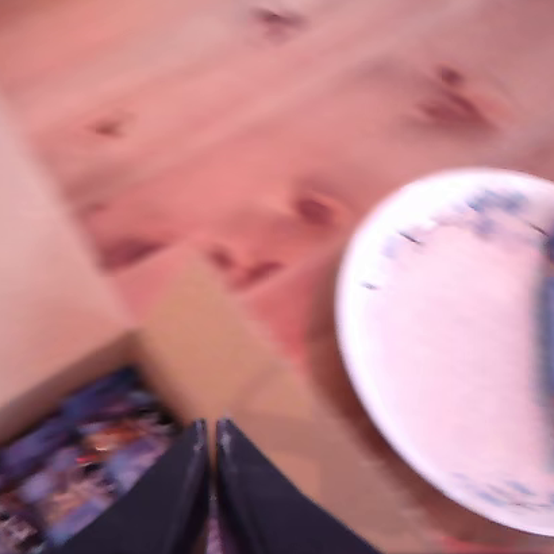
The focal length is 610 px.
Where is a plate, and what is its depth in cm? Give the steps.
Position in the image: (442, 268)
Endpoints: (468, 169), (479, 512)
Apparent size = √((479 − 468)² + (512 − 169)²) = 343 px
Actual size ≈ 19.3 cm
Distance = focal length × actual size ÷ apparent size = 610 × 19.3 ÷ 343 = 34.3 cm
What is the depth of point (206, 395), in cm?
23.4
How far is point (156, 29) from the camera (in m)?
0.424
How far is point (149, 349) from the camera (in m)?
0.251
